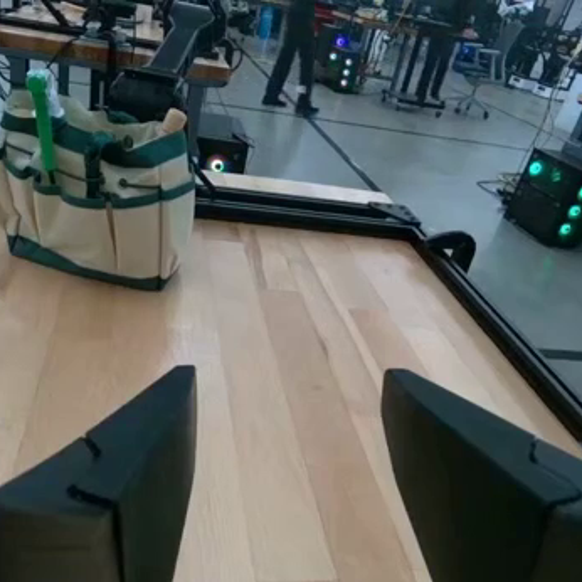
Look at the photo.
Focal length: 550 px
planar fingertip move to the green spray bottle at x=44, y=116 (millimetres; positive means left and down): (168, -40)
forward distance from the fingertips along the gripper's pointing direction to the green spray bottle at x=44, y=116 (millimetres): 352
